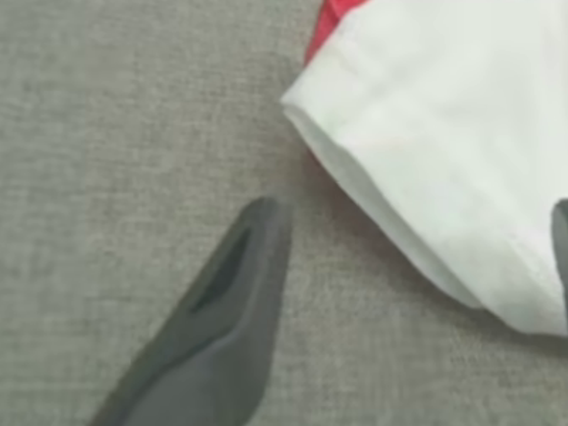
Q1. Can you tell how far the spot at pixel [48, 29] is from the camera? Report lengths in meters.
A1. The depth is 0.185 meters.

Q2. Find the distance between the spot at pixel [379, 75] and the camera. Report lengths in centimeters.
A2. Around 14.1 centimeters.

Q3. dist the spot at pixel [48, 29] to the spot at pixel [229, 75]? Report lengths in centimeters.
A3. Best guess: 4.4 centimeters.

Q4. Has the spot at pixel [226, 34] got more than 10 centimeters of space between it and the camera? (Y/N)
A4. Y

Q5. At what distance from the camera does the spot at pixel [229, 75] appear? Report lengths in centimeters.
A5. Somewhere near 18.4 centimeters.

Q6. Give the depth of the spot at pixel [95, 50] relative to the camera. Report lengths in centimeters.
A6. Around 18.3 centimeters.

